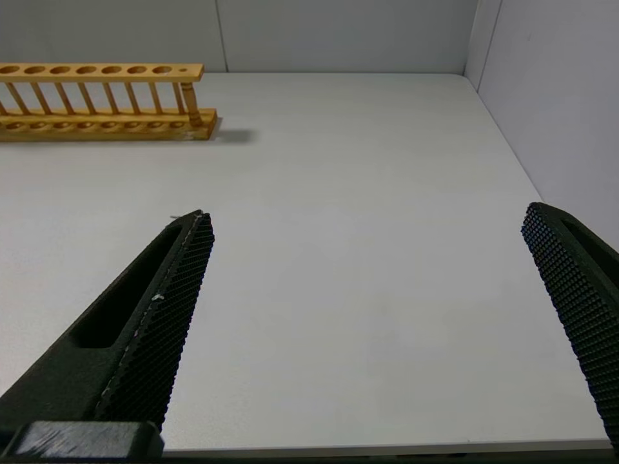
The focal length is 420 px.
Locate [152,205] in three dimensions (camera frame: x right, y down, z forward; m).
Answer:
(-0.162, -0.027, 0.447)

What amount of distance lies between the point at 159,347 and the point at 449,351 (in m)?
0.275

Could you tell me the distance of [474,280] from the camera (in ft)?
1.236

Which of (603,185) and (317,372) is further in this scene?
(603,185)

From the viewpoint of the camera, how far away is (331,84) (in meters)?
0.733

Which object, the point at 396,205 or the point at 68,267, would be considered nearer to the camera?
the point at 68,267

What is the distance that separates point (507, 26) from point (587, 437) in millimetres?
547

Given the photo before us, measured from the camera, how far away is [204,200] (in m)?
0.459

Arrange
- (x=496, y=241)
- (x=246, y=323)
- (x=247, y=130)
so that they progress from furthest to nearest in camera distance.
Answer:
1. (x=247, y=130)
2. (x=496, y=241)
3. (x=246, y=323)

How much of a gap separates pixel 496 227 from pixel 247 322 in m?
0.281

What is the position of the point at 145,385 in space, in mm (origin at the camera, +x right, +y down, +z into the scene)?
(-29, 28, 76)

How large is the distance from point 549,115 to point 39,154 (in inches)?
23.80

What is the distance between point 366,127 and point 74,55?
0.523 meters

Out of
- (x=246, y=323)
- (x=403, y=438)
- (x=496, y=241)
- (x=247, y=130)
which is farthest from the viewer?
(x=247, y=130)

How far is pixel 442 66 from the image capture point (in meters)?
0.755

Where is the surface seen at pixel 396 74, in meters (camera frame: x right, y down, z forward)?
(0.160, -0.288, 0.762)

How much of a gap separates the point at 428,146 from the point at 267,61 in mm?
348

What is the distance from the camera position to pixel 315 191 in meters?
0.483

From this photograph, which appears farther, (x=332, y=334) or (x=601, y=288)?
(x=332, y=334)

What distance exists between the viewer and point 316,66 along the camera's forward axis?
2.474ft

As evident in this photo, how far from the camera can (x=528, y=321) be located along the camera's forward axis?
340 mm

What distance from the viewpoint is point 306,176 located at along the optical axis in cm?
50.5

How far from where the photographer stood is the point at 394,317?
0.338 meters
